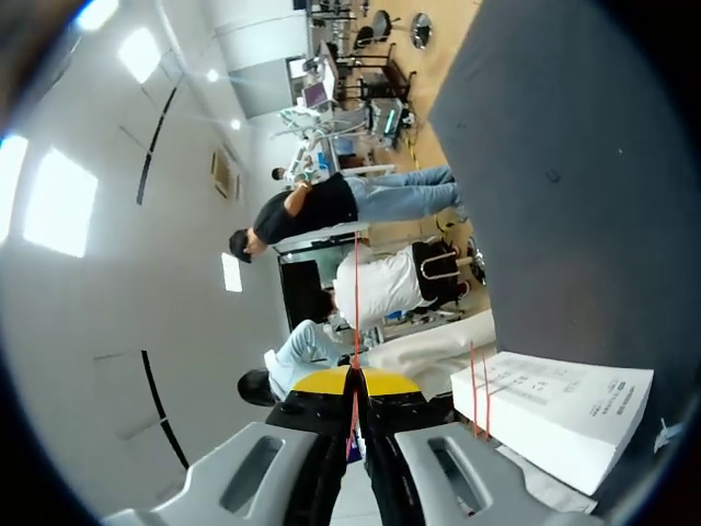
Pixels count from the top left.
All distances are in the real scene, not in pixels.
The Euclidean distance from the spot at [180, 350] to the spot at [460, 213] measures 2.7 metres.
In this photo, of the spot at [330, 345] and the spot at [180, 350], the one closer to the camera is the spot at [330, 345].
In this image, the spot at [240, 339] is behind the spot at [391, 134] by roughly 0.9 metres.
